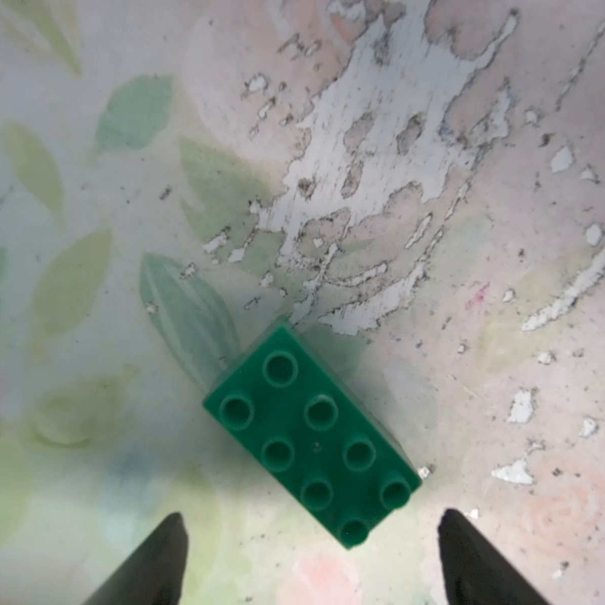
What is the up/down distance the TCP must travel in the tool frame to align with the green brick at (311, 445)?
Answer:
Up: 17 mm
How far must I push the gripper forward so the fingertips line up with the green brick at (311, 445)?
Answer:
Approximately 7 mm
